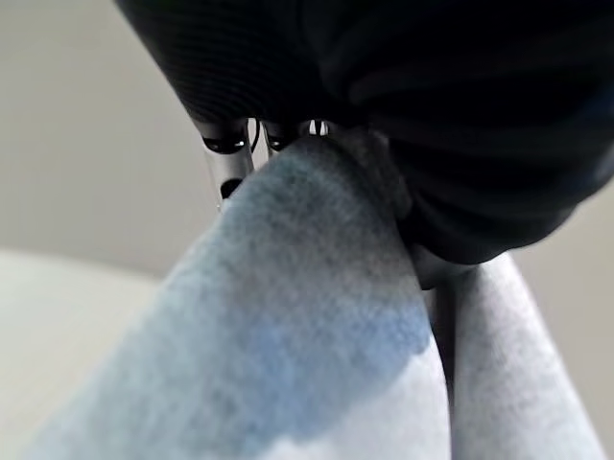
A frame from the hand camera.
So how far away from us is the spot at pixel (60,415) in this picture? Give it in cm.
6.3 cm
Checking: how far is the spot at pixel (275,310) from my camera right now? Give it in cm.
7.5 cm
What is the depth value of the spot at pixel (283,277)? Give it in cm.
7.8 cm
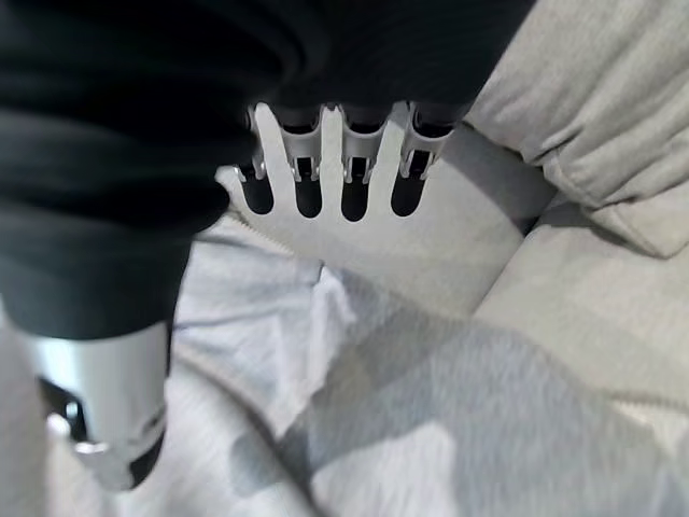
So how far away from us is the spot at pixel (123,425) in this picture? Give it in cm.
6.4 cm
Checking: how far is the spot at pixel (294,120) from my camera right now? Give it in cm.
11.8 cm
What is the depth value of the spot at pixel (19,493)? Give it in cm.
10.2 cm
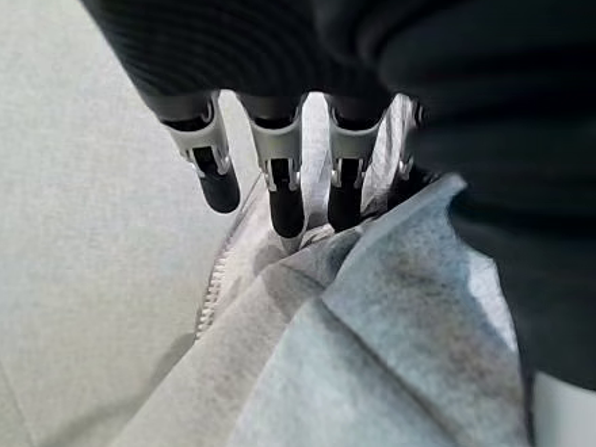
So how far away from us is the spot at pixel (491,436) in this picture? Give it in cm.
8.8 cm
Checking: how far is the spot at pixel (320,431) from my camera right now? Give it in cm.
10.4 cm
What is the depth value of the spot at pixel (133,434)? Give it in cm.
12.2 cm
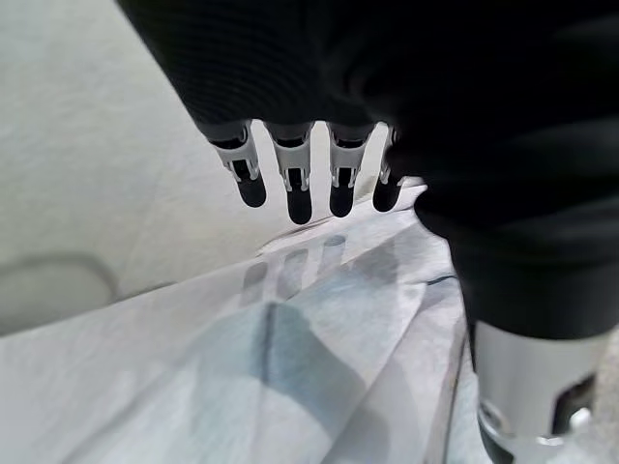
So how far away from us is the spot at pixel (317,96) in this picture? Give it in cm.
6.9 cm
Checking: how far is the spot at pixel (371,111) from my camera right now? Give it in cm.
6.0 cm
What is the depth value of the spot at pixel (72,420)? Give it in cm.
12.6 cm
